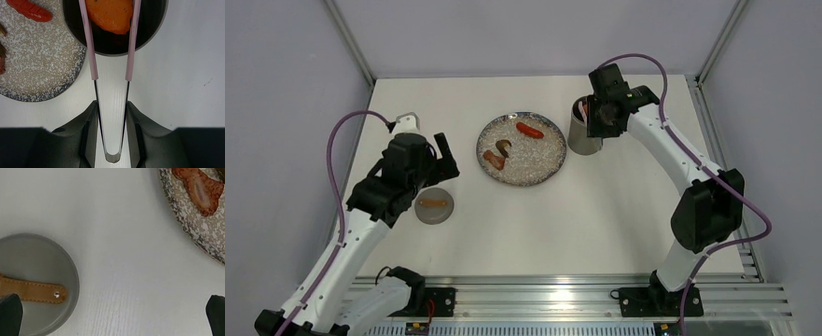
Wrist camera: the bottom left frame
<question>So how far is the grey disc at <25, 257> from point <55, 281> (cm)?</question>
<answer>3.8 cm</answer>
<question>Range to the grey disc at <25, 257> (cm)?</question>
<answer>31.6 cm</answer>
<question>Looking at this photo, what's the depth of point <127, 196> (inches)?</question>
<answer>14.3 in</answer>
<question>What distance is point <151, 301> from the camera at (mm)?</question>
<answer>359 mm</answer>
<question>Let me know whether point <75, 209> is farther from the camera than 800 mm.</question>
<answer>no</answer>
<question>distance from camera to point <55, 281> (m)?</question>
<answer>0.320 m</answer>
